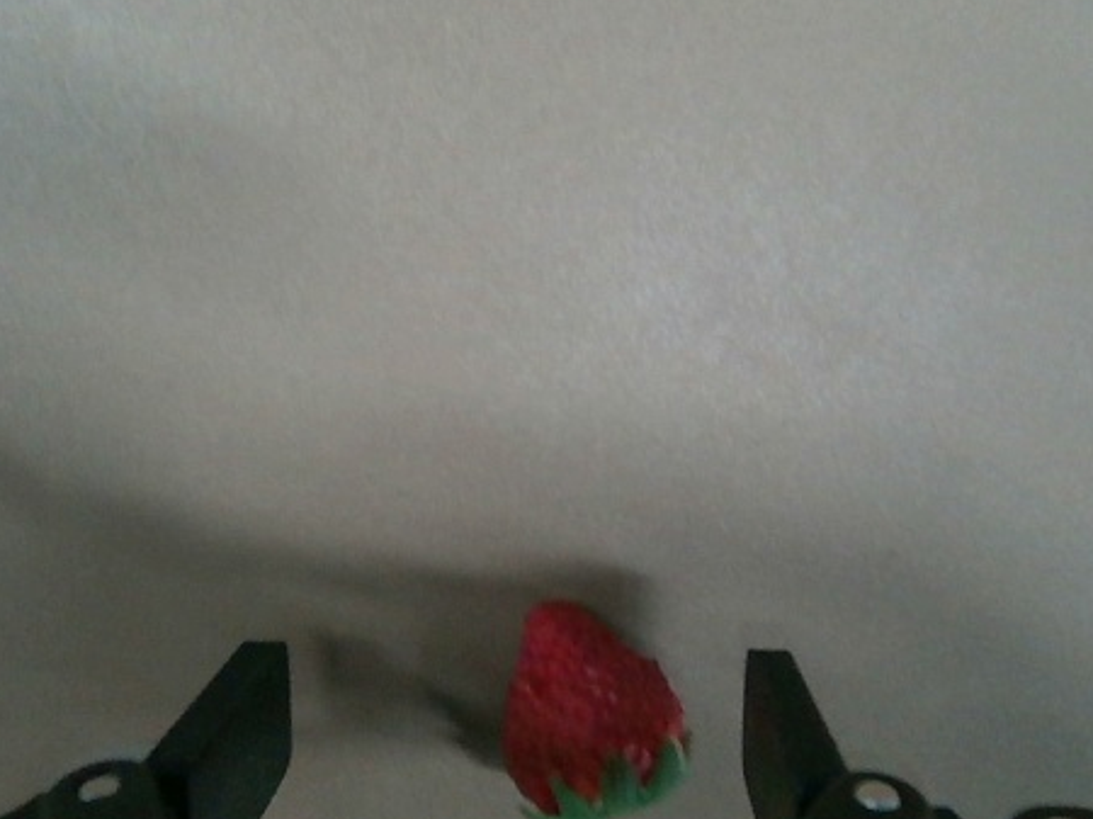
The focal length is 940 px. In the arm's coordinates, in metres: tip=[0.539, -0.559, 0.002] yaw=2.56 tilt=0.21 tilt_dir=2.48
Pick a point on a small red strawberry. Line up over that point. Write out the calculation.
Small red strawberry: pixel (593, 725)
Going straight down, the gripper lands at: (516, 716)
Offset right in the image ~ 0.009 m
Offset up in the image ~ 0.008 m
Image right, in the arm's axes = (cos(yaw), sin(yaw)) = (cos(2.56), sin(2.56)) = (-0.836, 0.549)
Image up, in the arm's axes = (-sin(yaw), cos(yaw)) = (-0.549, -0.836)
Move = offset right * image right + offset up * image up = 0.009 * (-0.836, 0.549) + 0.008 * (-0.549, -0.836) = (-0.012, -0.002) m
New position = tip + move = (0.539, -0.559) + (-0.012, -0.002) = (0.527, -0.561) m
Length of the move = sqrt((-0.012)**2 + (-0.002)**2) = 0.012 m
Lined up to begin with (within 0.02 m)? 0.012 < 0.02, so yes
